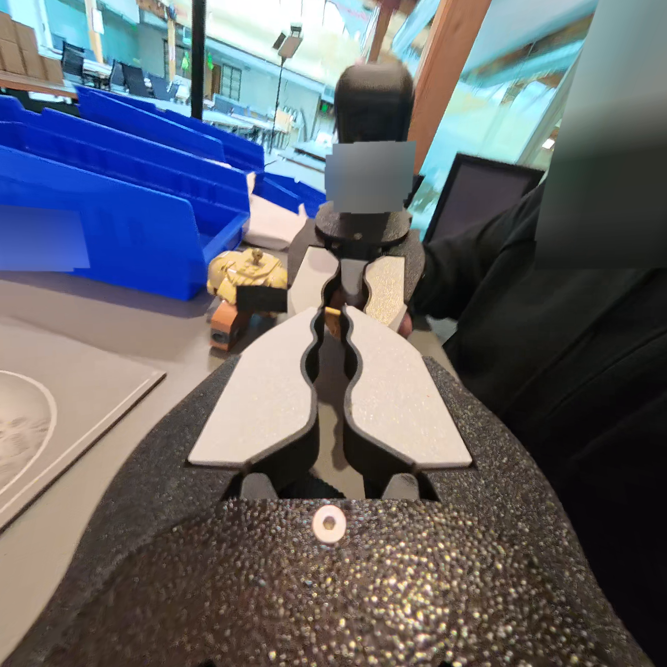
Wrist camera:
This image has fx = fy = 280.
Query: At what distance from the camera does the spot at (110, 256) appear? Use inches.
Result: 10.0 inches
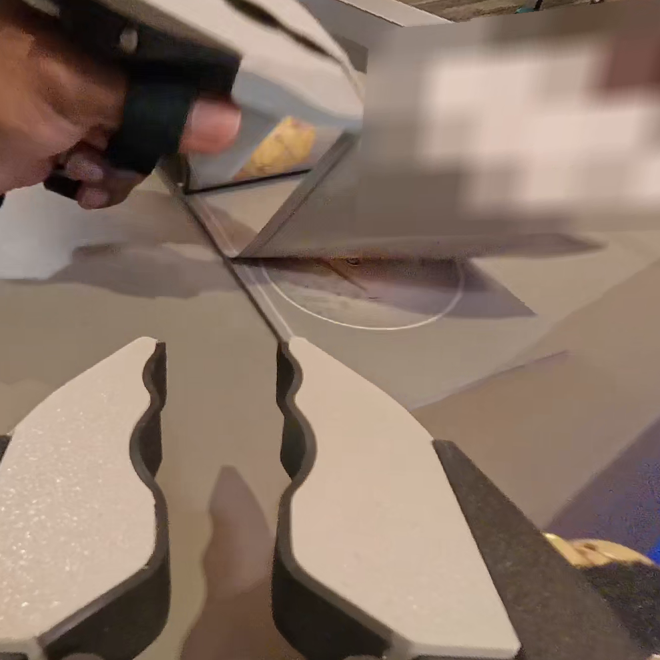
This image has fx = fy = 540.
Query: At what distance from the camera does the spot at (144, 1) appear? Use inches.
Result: 6.9 inches
